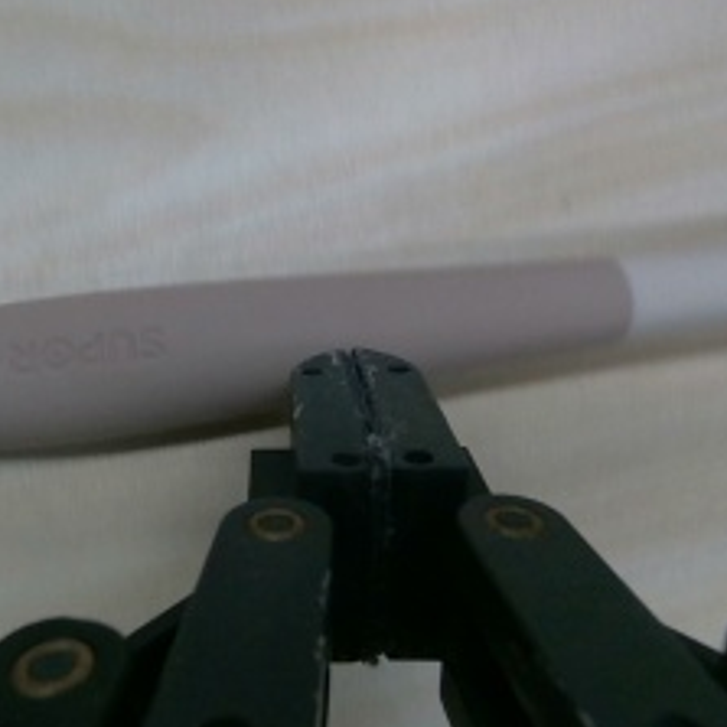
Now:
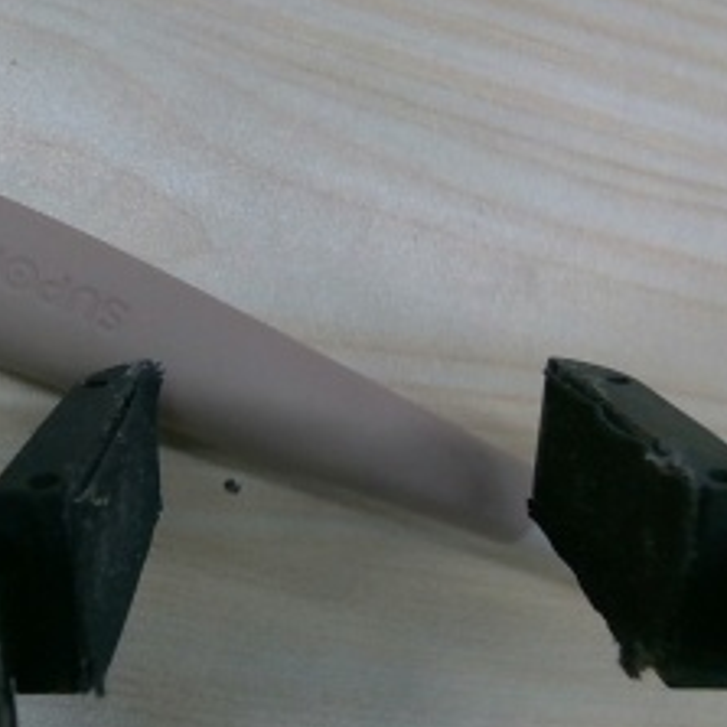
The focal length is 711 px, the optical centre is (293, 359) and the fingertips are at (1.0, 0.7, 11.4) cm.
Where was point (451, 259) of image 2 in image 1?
[448, 64]
